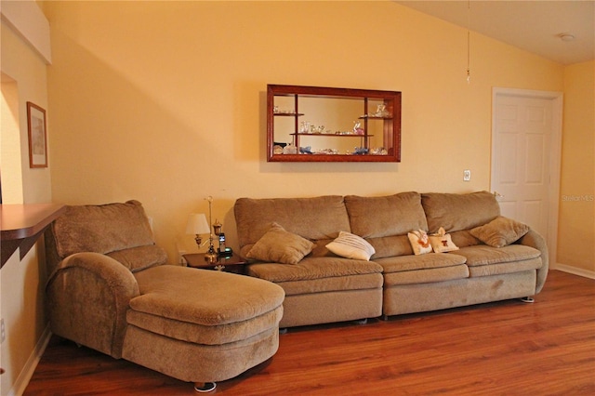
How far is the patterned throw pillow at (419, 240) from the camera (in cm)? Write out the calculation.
Opposite edges: (415, 230), (424, 254)
True span ~ 22.8 cm
Span in pixels = sqrt((424 - 415)**2 + (254 - 230)**2) = 26 px
Focal length ~ 460 px
Depth = focal length * true span / span in pixels = 460 * 22.8 / 26 = 403.4 cm
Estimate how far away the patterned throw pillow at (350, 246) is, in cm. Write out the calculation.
Opposite edges: (332, 240), (374, 254)
True span ~ 35.5 cm
Span in pixels = sqrt((374 - 332)**2 + (254 - 240)**2) = 44 px
Depth = focal length * true span / span in pixels = 460 * 35.5 / 44 = 371.1 cm
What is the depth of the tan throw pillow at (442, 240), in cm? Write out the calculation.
Opposite edges: (440, 227), (455, 250)
True span ~ 25.0 cm
Span in pixels = sqrt((455 - 440)**2 + (250 - 227)**2) = 27 px
Depth = focal length * true span / span in pixels = 460 * 25.0 / 27 = 425.9 cm
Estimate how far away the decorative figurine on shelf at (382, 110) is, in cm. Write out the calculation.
Opposite edges: (371, 113), (390, 113)
True span ~ 17.7 cm
Span in pixels = 390 - 371 = 19 px
Depth = focal length * true span / span in pixels = 460 * 17.7 / 19 = 428.5 cm
